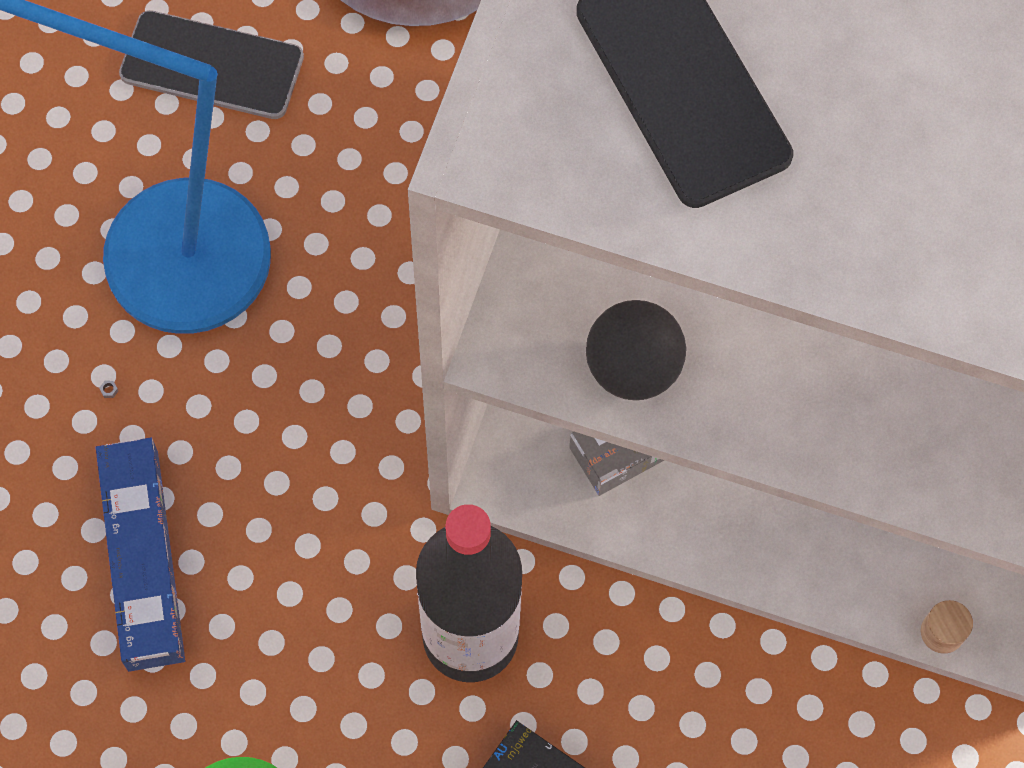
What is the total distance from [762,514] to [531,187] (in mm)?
617

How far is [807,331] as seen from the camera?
4.971 ft

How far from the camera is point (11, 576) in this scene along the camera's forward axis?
5.792 ft

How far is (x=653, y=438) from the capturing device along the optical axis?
1.487 m

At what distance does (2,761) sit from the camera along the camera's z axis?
171.4cm

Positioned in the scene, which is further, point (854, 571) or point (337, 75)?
point (337, 75)

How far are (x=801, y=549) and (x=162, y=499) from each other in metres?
0.512

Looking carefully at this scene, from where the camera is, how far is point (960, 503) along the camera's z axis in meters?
1.474

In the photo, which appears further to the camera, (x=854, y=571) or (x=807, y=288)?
(x=854, y=571)

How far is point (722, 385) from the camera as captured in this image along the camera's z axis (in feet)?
4.923

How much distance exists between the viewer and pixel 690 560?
1761mm

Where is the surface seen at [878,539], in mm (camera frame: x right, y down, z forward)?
(293, 124, 1769)

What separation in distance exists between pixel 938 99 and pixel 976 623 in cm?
61.9

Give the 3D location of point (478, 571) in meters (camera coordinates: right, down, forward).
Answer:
(-0.023, 0.129, 1.524)

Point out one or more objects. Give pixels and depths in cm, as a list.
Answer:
- box (139, 555): 173.4 cm
- bottle (469, 596): 154.3 cm

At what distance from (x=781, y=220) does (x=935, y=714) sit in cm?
64.7

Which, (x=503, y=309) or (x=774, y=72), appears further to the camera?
(x=503, y=309)

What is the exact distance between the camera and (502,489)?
1.779m
